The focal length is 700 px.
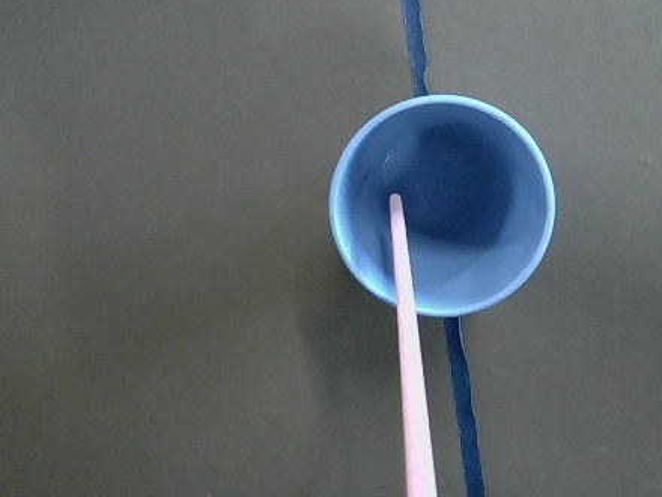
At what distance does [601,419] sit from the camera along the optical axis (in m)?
0.375

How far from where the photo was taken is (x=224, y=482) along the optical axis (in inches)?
16.29

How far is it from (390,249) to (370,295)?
0.069m

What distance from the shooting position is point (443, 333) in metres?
0.378

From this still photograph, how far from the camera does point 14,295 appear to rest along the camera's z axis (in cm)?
41.2

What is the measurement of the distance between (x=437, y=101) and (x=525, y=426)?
20.9 cm

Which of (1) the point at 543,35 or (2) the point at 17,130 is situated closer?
(1) the point at 543,35

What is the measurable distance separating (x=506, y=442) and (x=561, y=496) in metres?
0.043

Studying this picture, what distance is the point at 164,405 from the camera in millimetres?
410

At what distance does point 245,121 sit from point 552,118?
6.35 inches

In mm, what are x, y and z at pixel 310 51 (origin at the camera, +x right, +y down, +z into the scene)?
(-11, -103, 360)

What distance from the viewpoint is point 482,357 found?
0.379 m

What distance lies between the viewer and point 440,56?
1.153 ft

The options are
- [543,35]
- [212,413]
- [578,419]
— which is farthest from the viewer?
[212,413]

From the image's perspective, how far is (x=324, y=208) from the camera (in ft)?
1.230

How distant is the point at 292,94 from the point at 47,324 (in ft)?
0.640

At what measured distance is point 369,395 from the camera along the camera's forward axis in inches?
15.38

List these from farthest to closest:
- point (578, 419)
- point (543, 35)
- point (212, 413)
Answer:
point (212, 413) → point (578, 419) → point (543, 35)

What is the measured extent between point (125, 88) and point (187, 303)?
4.85 inches

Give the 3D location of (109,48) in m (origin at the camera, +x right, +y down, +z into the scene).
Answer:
(-0.120, -0.108, 0.376)

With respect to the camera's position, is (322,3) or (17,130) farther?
(17,130)

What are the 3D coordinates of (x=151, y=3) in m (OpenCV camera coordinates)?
(-0.096, -0.130, 0.368)

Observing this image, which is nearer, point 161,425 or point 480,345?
point 480,345
